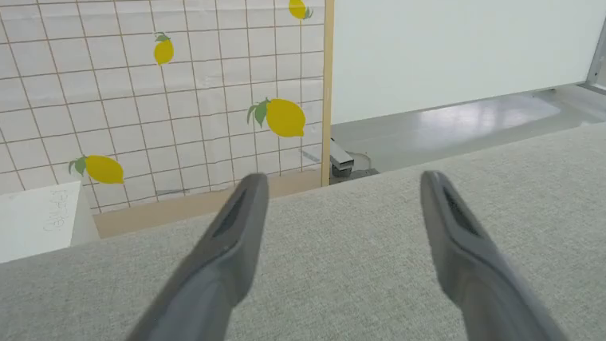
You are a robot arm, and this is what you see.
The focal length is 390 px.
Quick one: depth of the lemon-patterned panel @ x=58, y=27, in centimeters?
57.9 centimeters
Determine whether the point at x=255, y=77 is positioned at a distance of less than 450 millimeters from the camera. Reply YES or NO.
NO
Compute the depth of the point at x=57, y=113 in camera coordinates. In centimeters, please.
63.7 centimeters
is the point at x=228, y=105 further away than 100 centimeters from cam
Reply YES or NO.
NO
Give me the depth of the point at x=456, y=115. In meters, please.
1.328 meters
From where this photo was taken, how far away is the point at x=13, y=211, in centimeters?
63.3 centimeters
